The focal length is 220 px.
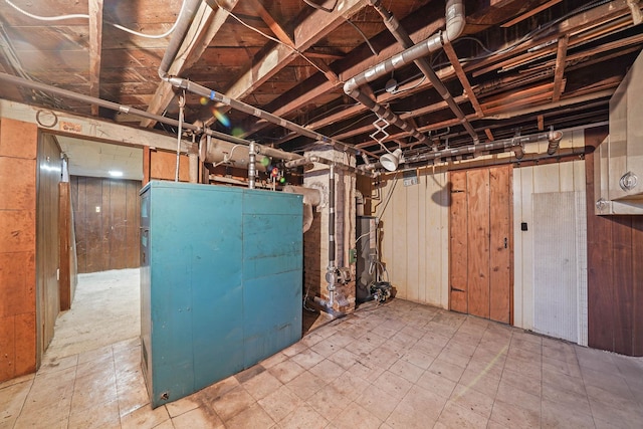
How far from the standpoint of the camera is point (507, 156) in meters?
3.05

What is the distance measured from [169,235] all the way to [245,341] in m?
1.20

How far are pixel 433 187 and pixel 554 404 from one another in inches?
108

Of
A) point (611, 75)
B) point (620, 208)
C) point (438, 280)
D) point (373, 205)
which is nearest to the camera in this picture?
point (611, 75)

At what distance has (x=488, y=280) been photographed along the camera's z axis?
3.18m

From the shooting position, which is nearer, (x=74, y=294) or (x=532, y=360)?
(x=532, y=360)

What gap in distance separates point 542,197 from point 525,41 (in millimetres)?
2316

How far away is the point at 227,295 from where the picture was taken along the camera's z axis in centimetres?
199

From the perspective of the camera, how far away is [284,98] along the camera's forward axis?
229cm

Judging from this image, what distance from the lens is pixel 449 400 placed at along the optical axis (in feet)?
5.70

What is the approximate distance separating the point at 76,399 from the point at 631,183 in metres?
4.53

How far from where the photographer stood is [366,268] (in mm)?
3834

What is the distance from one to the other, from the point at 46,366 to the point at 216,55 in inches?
128

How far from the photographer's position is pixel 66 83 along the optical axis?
2.05 m

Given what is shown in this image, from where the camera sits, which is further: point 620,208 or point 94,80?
point 620,208

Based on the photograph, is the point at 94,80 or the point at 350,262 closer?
the point at 94,80

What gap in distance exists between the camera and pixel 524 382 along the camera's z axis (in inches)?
76.5

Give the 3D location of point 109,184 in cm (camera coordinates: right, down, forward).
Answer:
(-564, -80, 588)

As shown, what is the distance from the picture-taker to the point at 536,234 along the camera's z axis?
2852mm

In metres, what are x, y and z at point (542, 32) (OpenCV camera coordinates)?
(1.30, -1.07, 1.31)

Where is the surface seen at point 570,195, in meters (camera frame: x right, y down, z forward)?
(2.99, -0.23, 2.66)

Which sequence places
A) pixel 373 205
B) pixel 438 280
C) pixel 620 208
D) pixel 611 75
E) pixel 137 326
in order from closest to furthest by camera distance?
pixel 611 75 → pixel 620 208 → pixel 137 326 → pixel 438 280 → pixel 373 205

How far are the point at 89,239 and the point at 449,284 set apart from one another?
8.19 meters
